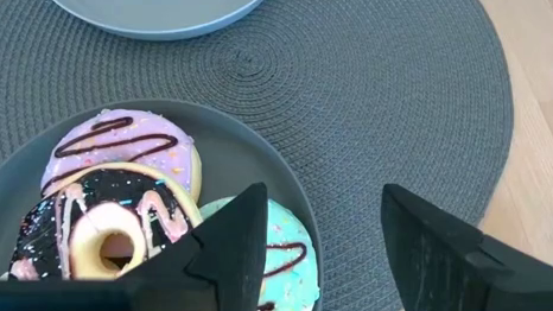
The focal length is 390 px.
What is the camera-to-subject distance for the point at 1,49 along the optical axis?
263mm

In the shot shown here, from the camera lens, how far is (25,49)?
26.4cm

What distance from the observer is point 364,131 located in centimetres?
25.1

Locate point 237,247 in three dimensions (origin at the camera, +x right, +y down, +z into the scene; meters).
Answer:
(-0.007, 0.017, 0.071)

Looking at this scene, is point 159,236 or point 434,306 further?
point 159,236

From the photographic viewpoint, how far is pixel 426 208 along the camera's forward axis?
8.8cm

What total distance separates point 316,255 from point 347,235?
4.1cm

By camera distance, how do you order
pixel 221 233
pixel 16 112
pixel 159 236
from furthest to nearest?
1. pixel 16 112
2. pixel 159 236
3. pixel 221 233

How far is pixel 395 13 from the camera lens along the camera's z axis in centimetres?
28.2

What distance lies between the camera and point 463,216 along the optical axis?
0.235 meters

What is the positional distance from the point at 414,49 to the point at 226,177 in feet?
0.533

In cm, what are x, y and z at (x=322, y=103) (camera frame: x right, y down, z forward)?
(3.1, -3.4, 25.6)

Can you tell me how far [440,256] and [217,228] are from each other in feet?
0.143

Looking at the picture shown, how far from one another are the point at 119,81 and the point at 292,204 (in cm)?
14.2

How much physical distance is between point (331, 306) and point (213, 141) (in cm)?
11.8

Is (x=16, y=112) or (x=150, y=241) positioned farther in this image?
(x=16, y=112)

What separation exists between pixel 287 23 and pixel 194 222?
16.7 centimetres

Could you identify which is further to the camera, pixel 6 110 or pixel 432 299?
pixel 6 110

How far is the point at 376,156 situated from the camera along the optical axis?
0.807 feet

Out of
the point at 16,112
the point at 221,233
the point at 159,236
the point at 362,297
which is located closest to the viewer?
the point at 221,233

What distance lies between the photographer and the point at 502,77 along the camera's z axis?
0.876 feet

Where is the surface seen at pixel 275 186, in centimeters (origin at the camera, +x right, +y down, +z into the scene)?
(0.0, 1.8, 22.8)

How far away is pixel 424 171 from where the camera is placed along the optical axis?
24.3 cm
